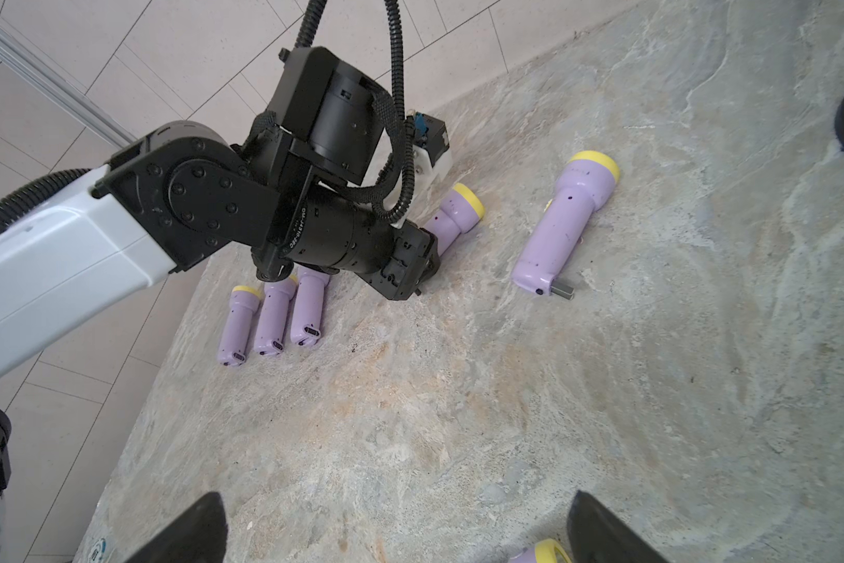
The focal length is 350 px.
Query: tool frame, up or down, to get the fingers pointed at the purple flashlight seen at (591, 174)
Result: up
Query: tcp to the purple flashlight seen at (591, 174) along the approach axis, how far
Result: 25.4 centimetres
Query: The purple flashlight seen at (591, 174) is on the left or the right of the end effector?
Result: right
